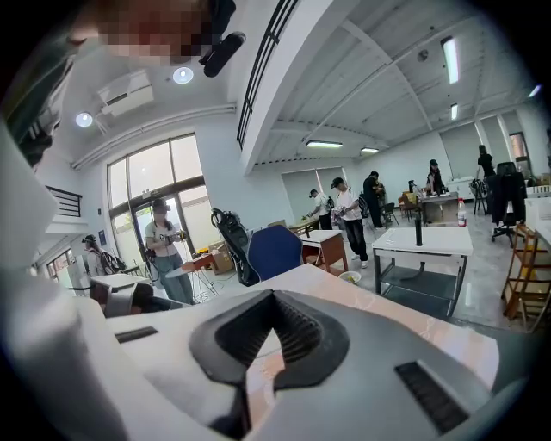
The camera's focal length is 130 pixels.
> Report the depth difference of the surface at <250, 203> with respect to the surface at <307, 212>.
-2.4 ft
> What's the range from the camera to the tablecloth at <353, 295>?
0.9 ft
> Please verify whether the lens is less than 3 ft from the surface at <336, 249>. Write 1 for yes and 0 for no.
0
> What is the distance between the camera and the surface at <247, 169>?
10.7 ft
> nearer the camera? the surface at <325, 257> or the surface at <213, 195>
the surface at <325, 257>
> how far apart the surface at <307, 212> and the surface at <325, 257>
10.2 ft
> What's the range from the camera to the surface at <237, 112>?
10.6 ft
